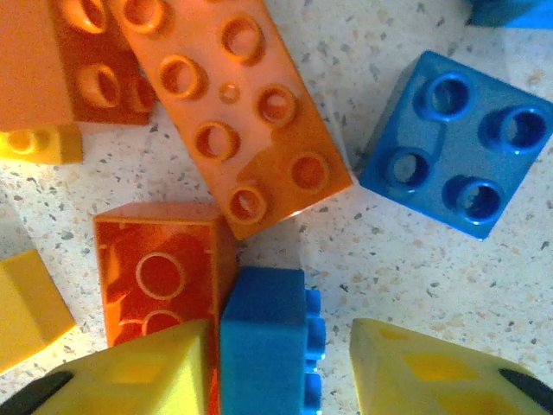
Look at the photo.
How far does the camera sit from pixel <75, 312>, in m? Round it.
Around 0.12 metres
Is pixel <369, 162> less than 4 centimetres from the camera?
No
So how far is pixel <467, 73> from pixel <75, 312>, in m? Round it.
Around 0.14 metres
